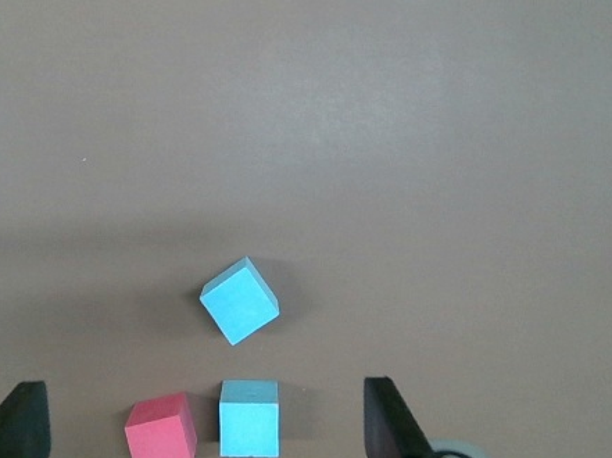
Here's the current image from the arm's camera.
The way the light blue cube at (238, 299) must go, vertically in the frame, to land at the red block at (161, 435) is down.
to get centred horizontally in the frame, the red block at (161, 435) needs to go right.
